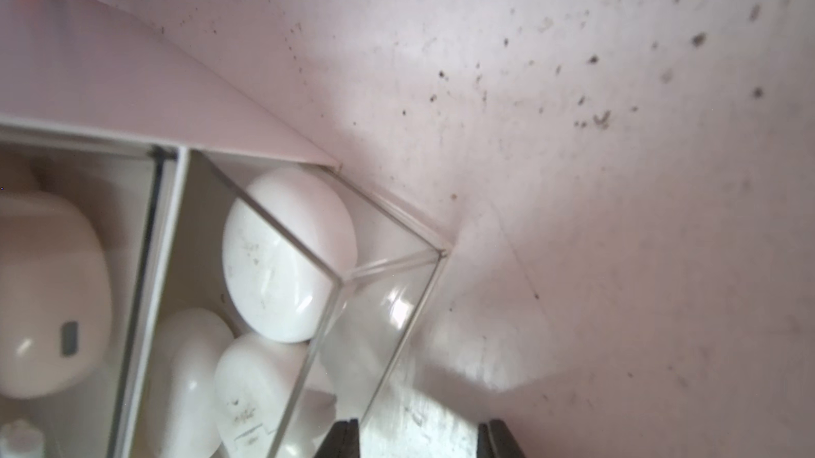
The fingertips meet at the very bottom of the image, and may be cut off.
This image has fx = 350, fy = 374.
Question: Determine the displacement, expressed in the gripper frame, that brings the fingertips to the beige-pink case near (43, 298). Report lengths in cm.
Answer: You'd move 8.6 centimeters left, 4.3 centimeters up and 0.1 centimeters forward.

